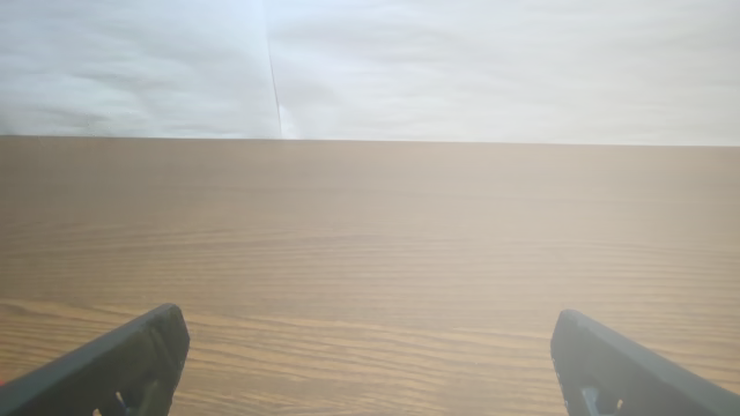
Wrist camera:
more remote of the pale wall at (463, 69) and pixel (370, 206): The pale wall at (463, 69)
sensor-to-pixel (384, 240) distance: 40 centimetres
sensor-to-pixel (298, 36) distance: 55 centimetres
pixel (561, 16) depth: 50 centimetres
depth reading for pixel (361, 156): 58 centimetres
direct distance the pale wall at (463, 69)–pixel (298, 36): 25 centimetres
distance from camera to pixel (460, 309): 32 centimetres
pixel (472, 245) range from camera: 39 centimetres
